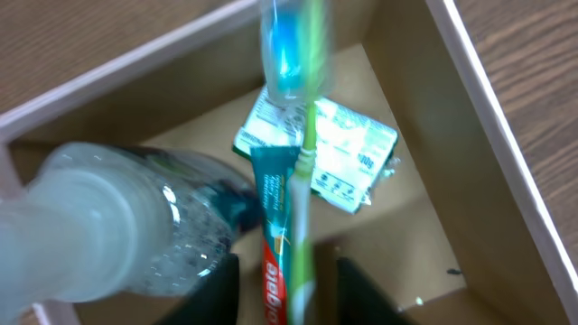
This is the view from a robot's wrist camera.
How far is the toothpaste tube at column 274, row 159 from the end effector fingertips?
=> Approximately 89 millimeters.
